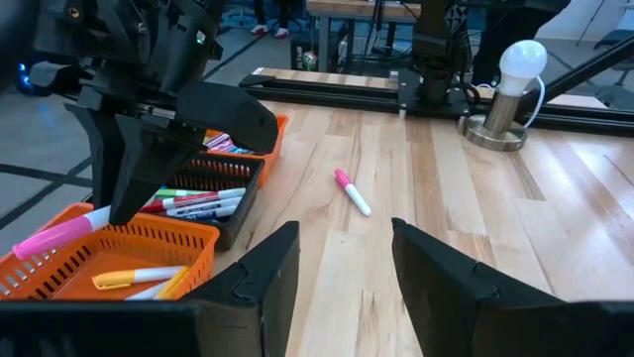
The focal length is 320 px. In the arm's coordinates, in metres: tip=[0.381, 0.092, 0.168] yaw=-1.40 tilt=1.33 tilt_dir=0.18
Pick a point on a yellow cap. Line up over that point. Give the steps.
Yellow cap: pixel (115, 279)
Where the gripper would land: below the picture
Offset right in the picture ≈ -0.198 m
Offset up in the picture ≈ 0.106 m
Picture right, in the arm's axes = (cos(yaw), sin(yaw)) = (cos(-1.40), sin(-1.40)) = (0.170, -0.985)
Picture up, in the arm's axes = (-sin(yaw), cos(yaw)) = (0.985, 0.170)
Move = offset right × picture right + offset up × picture up = -0.198 × (0.170, -0.985) + 0.106 × (0.985, 0.170) = (0.071, 0.213) m
Goal = tip + move = (0.381, 0.092) + (0.071, 0.213) = (0.452, 0.305) m
Distance to move = √(0.071² + 0.213²) = 0.225 m
Lined up to begin with (within 0.02 m)? 0.225 ≥ 0.02, so no
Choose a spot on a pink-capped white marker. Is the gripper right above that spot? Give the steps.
Pink-capped white marker: pixel (344, 182)
Where the gripper would land: below the picture
Offset right in the picture ≈ 0.015 m
Offset up in the picture ≈ 0.263 m
Picture right, in the arm's axes = (cos(yaw), sin(yaw)) = (cos(-1.40), sin(-1.40)) = (0.170, -0.985)
Picture up, in the arm's axes = (-sin(yaw), cos(yaw)) = (0.985, 0.170)
Move = offset right × picture right + offset up × picture up = 0.015 × (0.170, -0.985) + 0.263 × (0.985, 0.170) = (0.262, 0.030) m
Goal = tip + move = (0.381, 0.092) + (0.262, 0.030) = (0.643, 0.122) m
Distance to move = √(0.262² + 0.030²) = 0.264 m
Lined up (within 0.02 m)? 0.264 ≥ 0.02, so no
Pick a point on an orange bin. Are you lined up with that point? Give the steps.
Orange bin: pixel (157, 241)
Where the gripper would land: below the picture
Offset right in the picture ≈ -0.169 m
Offset up in the picture ≈ 0.138 m
Picture right, in the arm's axes = (cos(yaw), sin(yaw)) = (cos(-1.40), sin(-1.40)) = (0.170, -0.985)
Picture up, in the arm's axes = (-sin(yaw), cos(yaw)) = (0.985, 0.170)
Move = offset right × picture right + offset up × picture up = -0.169 × (0.170, -0.985) + 0.138 × (0.985, 0.170) = (0.107, 0.190) m
Goal = tip + move = (0.381, 0.092) + (0.107, 0.190) = (0.488, 0.282) m
Distance to move = √(0.107² + 0.190²) = 0.218 m
Lined up (within 0.02 m)? 0.218 ≥ 0.02, so no
